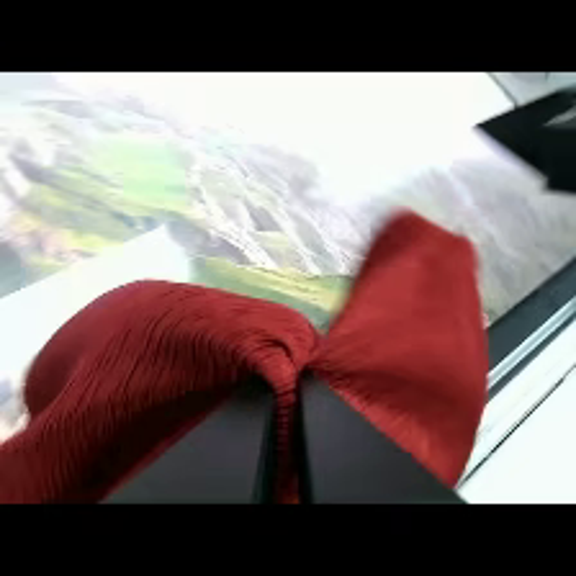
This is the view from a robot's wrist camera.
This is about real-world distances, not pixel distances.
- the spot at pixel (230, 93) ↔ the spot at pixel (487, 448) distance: 0.504 m
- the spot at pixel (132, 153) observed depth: 0.670 m
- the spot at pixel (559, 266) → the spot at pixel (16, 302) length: 0.655 m
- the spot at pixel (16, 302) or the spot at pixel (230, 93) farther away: The spot at pixel (230, 93)
